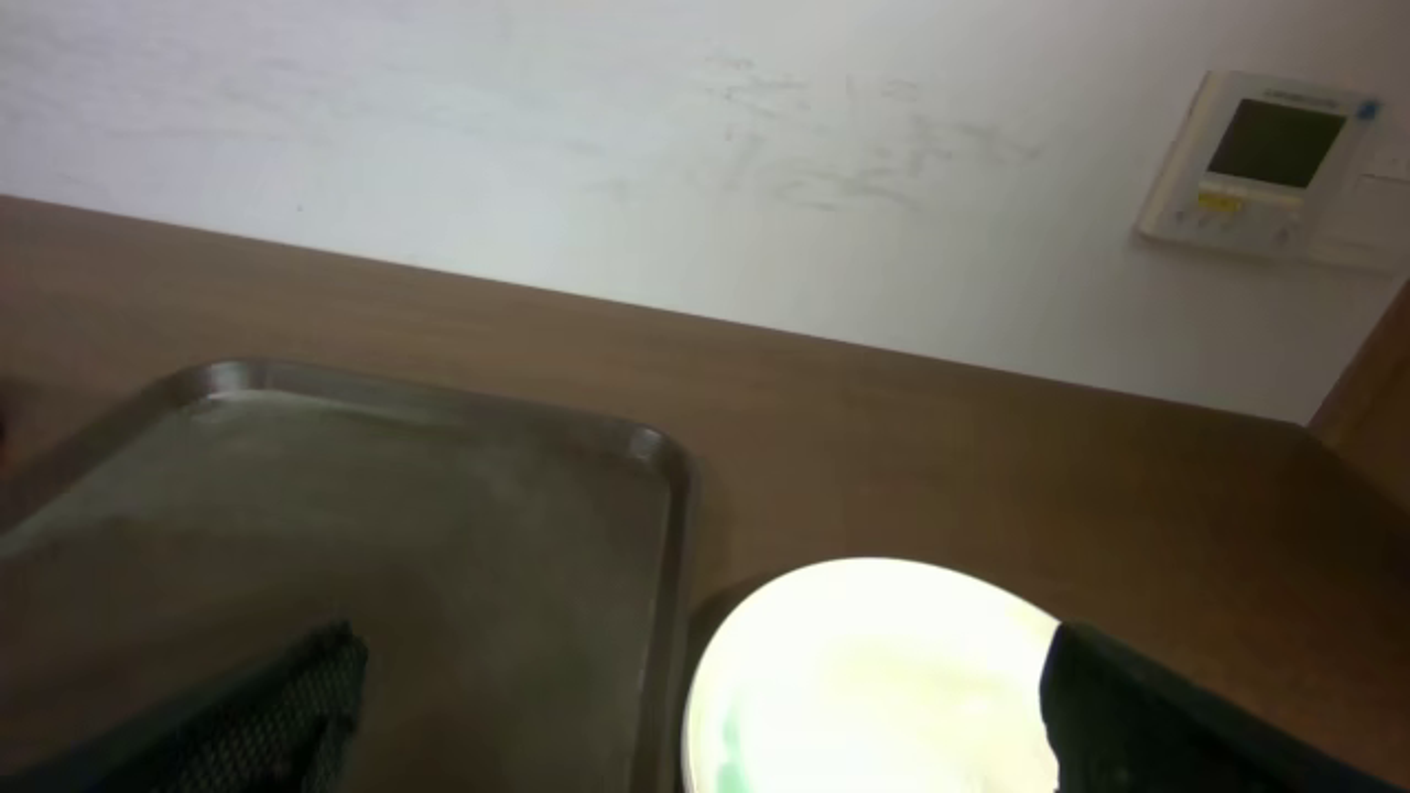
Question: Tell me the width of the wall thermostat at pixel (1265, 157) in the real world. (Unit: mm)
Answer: 133 mm

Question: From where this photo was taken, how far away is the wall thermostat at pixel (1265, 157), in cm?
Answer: 52.3 cm

